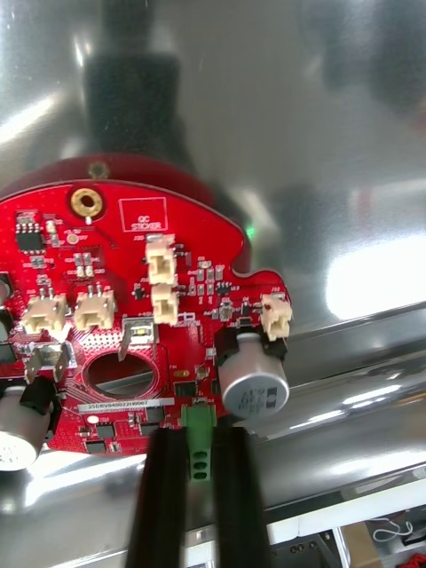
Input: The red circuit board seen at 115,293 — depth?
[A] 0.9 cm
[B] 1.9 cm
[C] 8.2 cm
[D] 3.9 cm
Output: C
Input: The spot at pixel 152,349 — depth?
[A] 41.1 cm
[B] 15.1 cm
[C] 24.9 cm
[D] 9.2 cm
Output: D
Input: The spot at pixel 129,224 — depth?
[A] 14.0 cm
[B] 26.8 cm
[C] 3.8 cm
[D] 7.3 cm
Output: D
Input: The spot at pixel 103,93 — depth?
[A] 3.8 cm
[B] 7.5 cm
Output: B
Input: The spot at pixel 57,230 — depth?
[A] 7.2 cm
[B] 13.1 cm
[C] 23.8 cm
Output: A
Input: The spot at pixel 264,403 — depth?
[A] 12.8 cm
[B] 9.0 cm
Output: B
